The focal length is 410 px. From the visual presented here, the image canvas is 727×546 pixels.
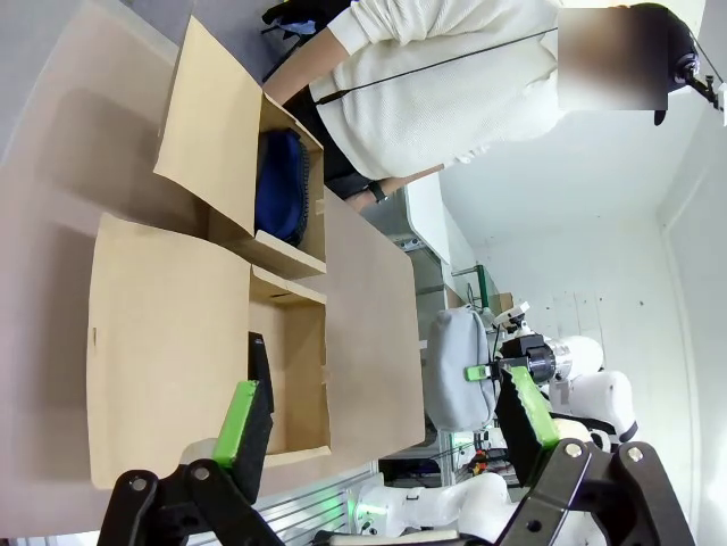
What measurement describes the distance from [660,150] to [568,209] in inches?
42.90

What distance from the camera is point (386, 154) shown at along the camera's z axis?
92.2 centimetres

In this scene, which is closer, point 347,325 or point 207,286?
point 207,286

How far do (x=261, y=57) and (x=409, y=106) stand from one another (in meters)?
1.918

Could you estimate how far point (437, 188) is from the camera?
200.5 centimetres

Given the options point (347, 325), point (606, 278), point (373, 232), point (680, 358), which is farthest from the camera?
point (606, 278)

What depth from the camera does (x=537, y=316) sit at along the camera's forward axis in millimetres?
3732

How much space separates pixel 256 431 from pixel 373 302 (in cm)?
89.8

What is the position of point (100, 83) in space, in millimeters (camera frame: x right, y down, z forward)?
(-321, -238, 390)

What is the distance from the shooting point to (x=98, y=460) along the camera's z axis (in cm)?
25.1

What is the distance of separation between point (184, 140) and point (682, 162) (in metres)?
3.893

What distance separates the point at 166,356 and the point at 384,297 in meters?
0.787

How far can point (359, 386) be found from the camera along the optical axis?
876 mm

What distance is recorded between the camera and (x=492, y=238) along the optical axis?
4.050 metres

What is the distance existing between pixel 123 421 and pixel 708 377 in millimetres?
4002

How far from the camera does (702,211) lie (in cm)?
263.3

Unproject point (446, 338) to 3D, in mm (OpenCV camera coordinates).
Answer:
(134, 95, 646)

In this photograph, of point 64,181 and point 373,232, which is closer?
point 64,181

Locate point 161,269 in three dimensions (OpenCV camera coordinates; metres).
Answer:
(-0.194, -0.010, 0.365)

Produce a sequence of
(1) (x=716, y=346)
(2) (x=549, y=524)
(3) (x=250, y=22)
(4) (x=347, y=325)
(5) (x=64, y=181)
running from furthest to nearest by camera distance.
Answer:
(1) (x=716, y=346)
(3) (x=250, y=22)
(4) (x=347, y=325)
(5) (x=64, y=181)
(2) (x=549, y=524)

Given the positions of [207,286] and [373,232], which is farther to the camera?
[373,232]

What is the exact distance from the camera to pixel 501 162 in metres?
3.002

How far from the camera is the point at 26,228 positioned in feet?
0.989
